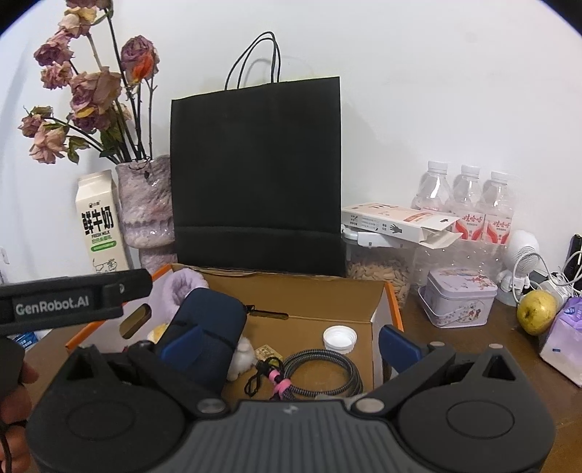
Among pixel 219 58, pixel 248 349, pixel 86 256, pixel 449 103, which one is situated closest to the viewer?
pixel 248 349

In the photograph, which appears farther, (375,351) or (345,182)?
(345,182)

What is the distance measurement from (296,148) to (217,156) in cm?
11.3

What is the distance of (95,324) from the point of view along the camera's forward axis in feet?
0.818

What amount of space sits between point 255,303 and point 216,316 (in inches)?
5.12

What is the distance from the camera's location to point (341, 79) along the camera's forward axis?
362mm

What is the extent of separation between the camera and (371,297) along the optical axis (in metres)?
0.350

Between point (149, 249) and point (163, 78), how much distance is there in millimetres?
347

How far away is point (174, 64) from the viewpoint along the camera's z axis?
0.387 metres

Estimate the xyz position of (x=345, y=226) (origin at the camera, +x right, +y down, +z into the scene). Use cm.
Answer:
(7.3, -5.0, 36.6)

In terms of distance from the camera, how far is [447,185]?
37.5cm

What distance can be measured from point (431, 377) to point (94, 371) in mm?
101

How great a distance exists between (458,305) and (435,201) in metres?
0.166

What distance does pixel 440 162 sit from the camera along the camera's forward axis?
0.358m

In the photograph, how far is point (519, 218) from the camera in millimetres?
377

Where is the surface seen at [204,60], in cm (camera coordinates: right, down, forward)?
(-16.3, -37.6, 37.9)

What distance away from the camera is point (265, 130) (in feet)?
1.043

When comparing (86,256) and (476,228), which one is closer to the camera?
(476,228)

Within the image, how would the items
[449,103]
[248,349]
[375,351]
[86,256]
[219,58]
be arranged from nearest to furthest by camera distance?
[248,349], [375,351], [449,103], [219,58], [86,256]

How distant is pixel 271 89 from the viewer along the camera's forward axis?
29.6 cm

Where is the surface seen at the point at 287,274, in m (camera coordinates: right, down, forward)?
(-0.007, 0.016, 0.365)

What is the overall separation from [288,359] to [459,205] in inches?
14.10

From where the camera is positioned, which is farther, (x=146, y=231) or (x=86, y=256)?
(x=86, y=256)
